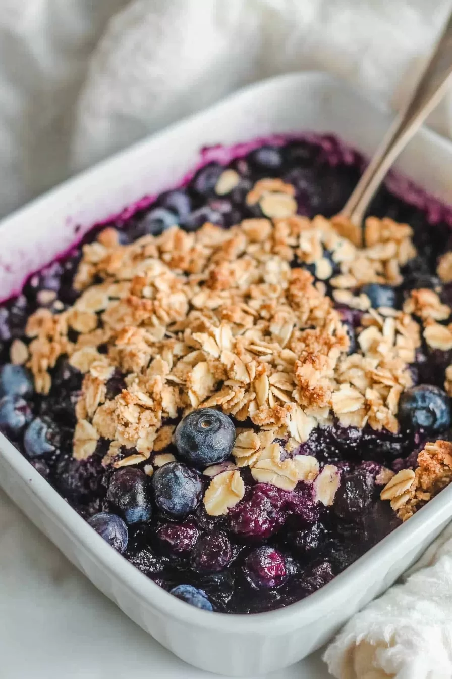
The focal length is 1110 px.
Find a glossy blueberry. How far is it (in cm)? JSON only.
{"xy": [205, 436], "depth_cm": 29.3}
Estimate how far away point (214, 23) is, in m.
0.389
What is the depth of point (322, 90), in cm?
38.4
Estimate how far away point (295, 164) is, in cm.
38.9
